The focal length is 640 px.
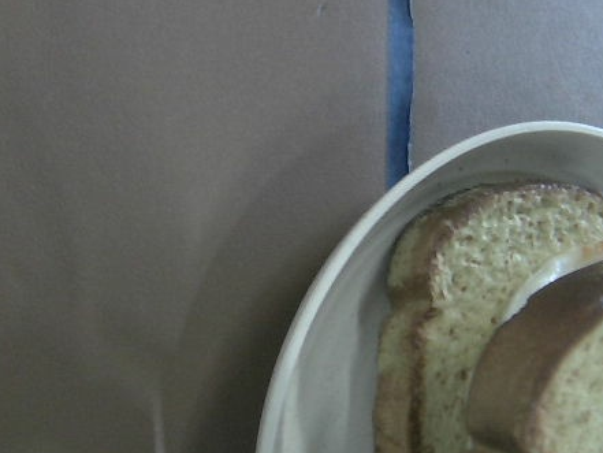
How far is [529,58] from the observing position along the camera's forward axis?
0.228m

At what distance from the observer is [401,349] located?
18.0cm

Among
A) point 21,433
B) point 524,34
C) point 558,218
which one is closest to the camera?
point 21,433

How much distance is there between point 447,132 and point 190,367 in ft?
0.366

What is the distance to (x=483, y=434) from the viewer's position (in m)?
0.154

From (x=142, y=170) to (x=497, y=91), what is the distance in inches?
4.96

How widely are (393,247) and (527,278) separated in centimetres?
4.1

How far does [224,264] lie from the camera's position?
0.584 ft

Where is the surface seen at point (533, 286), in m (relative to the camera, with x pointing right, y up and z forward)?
(0.067, -0.017, 0.190)

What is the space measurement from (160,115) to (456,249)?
0.292 feet

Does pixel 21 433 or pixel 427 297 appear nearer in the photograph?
pixel 21 433

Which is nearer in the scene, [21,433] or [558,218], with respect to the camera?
[21,433]

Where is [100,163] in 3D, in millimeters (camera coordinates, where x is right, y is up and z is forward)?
(-52, 16, 161)

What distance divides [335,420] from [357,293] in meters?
0.037

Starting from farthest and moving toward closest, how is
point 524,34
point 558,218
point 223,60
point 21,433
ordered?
1. point 524,34
2. point 558,218
3. point 223,60
4. point 21,433

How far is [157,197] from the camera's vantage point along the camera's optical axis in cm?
16.8

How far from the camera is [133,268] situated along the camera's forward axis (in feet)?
0.545

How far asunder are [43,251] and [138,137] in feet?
0.125

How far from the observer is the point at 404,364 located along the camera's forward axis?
0.179 m

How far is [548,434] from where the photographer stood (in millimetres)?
143

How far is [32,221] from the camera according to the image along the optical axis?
0.154 metres

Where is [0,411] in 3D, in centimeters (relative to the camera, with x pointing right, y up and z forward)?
(-7.4, -4.5, 15.2)
